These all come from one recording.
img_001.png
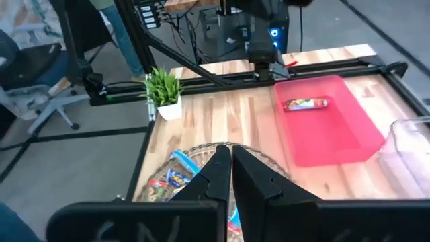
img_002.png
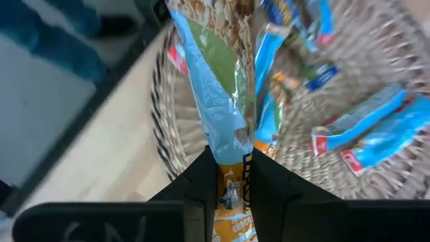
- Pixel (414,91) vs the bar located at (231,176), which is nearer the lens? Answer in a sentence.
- Looking at pixel (414,91) and the bar located at (231,176), the camera sits closer to the bar located at (231,176).
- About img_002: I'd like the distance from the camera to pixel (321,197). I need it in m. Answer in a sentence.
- The estimated depth of pixel (321,197) from the camera is 0.061 m.
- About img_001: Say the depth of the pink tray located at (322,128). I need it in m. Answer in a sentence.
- Relative to the camera, the pink tray located at (322,128) sits at a depth of 0.577 m.
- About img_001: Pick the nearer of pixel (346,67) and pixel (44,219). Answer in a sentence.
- From the camera's viewpoint, the closer of pixel (346,67) and pixel (44,219) is pixel (346,67).
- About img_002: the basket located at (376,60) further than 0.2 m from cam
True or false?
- True
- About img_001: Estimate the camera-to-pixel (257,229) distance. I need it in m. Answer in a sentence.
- Pixel (257,229) sits 0.068 m from the camera.
